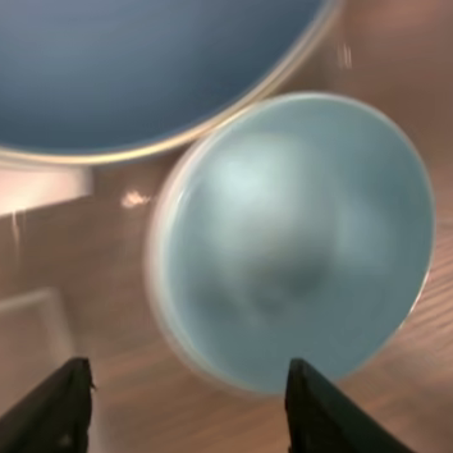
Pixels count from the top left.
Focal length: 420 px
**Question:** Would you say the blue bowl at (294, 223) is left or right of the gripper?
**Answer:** right

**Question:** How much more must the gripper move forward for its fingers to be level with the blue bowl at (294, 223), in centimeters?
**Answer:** ~11.2 centimetres

